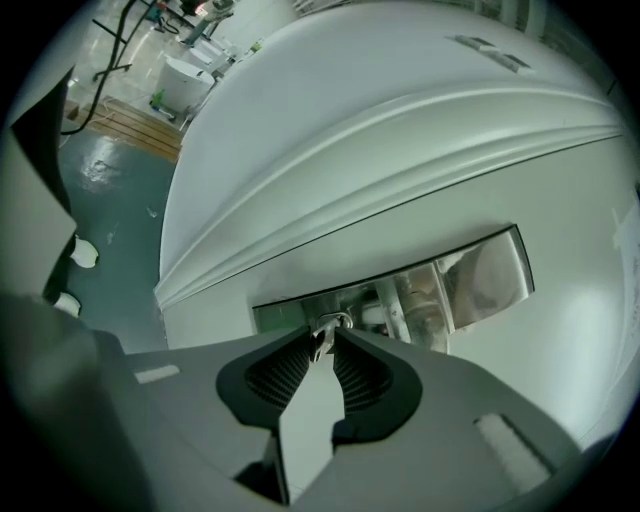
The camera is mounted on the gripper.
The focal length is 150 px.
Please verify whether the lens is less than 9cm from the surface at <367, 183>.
no
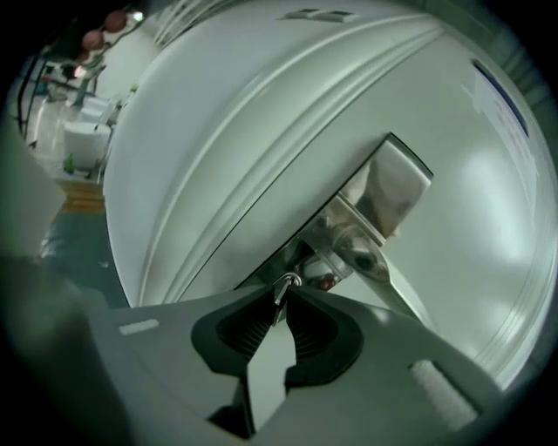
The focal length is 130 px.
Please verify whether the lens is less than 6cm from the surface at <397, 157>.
no
